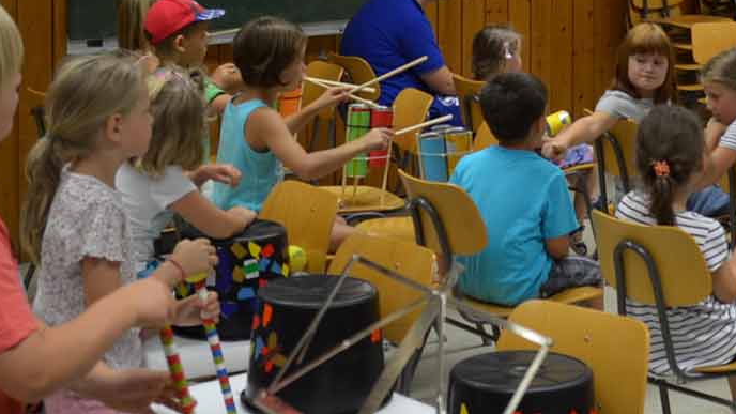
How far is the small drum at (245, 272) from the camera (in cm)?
351.4
